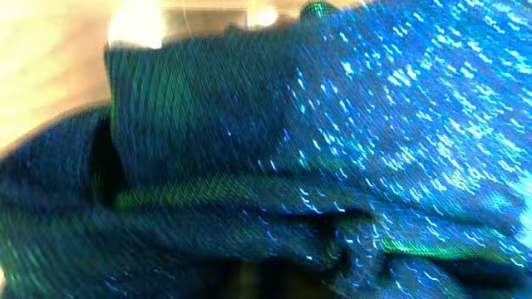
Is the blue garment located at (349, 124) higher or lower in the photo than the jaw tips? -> higher
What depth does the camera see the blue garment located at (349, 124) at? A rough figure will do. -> about 8 cm
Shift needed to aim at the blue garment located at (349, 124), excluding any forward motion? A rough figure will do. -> right 3 cm, then up 4 cm
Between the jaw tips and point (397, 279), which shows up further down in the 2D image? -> point (397, 279)
